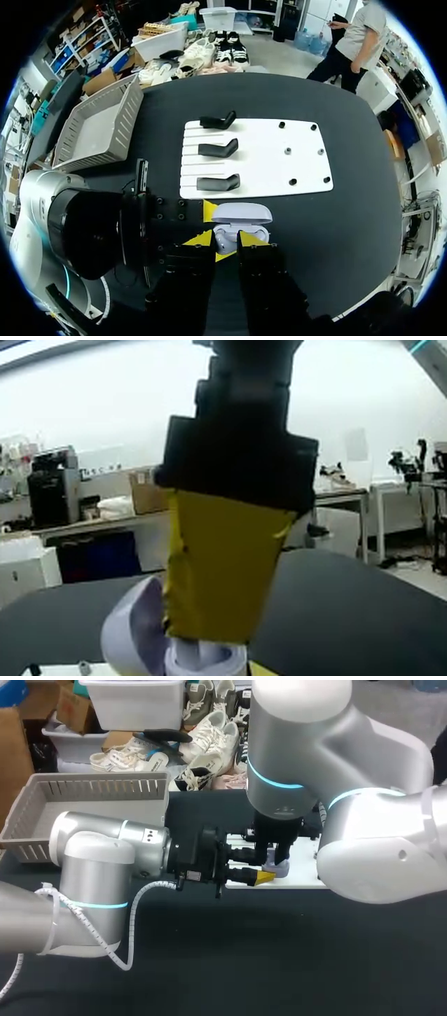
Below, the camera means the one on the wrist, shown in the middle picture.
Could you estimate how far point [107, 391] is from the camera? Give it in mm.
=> about 2971 mm
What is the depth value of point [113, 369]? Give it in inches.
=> about 117.0 in
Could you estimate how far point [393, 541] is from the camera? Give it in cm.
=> about 325.9 cm
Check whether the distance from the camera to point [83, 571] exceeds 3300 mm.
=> no
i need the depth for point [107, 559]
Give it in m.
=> about 2.698 m
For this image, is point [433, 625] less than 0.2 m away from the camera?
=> no
